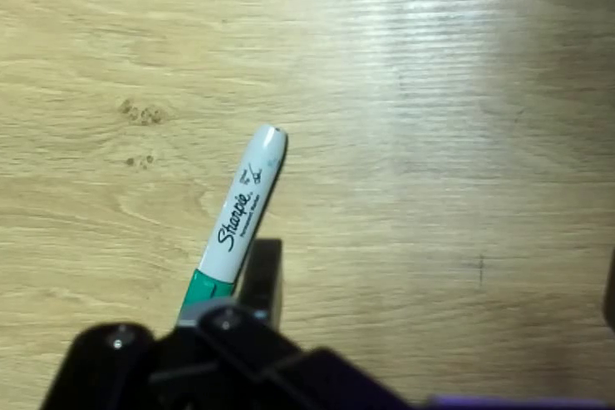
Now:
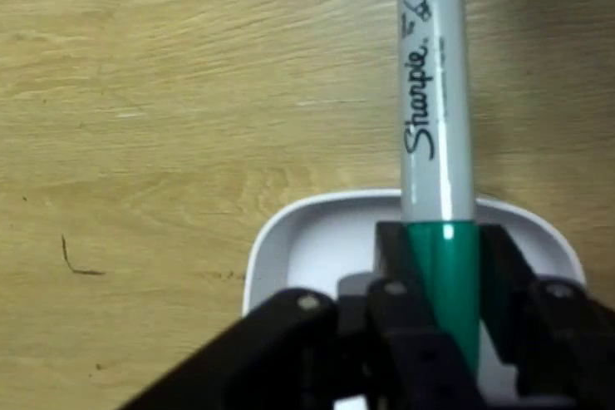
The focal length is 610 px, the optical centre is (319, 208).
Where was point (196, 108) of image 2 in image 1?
hidden
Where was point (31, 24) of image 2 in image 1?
[64, 282]
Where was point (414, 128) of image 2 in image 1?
moved
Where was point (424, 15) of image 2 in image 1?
moved
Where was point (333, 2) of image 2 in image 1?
[414, 309]
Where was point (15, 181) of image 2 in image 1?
out of view
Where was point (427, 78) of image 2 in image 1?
moved
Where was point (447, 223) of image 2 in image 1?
moved
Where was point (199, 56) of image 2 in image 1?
hidden
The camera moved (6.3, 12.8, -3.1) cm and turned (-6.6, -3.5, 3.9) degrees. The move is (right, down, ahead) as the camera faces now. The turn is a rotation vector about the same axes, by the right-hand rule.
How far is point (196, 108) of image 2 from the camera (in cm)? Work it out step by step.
Match in image 1: hidden, so can't triangulate
Depth ~ 37.5 cm
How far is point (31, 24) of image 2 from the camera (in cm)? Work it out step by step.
Match in image 1: (64, 282)
Lens distortion: small
Corrected for the turn = (64, 282) rotated by (6.6, 3.5, -3.9) degrees = (112, 226)
Shift in y = 226 - 24 = 202 px
Pixels from centre = 226 - 208 = 18 px
Depth = (focal length * move down - pixels from centre * move ahead) / shift = (610 * 12.8 - 18 * (-3.1)) / 202 = (7808 - (-55.8)) / 202 = 7863.8 / 202 = 38.9 cm
